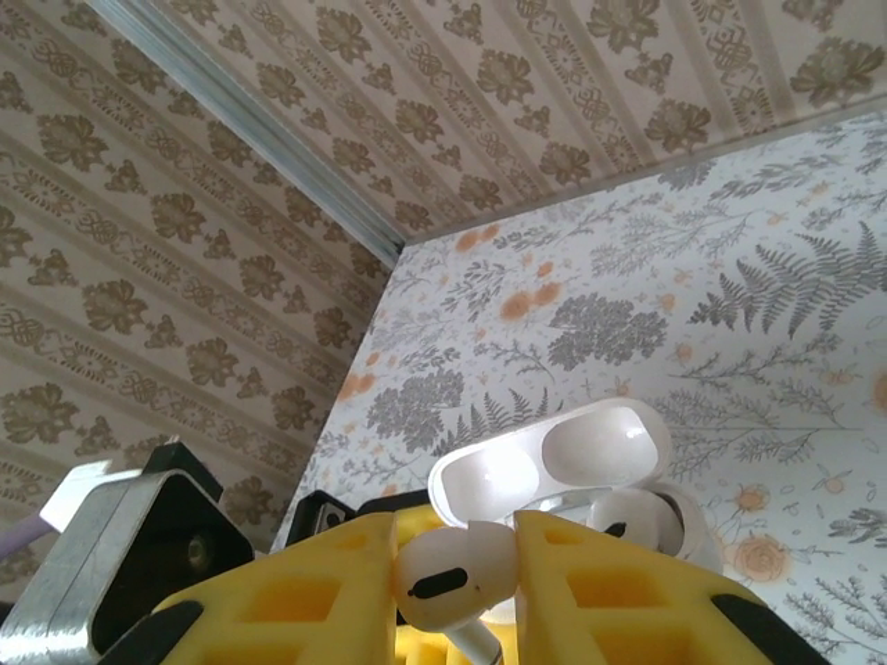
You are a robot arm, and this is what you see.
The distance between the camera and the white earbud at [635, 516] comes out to 10.8 centimeters.
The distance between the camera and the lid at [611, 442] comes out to 12.1 centimeters.
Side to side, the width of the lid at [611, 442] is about 1.7 centimeters.
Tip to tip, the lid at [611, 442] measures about 5.9 centimeters.
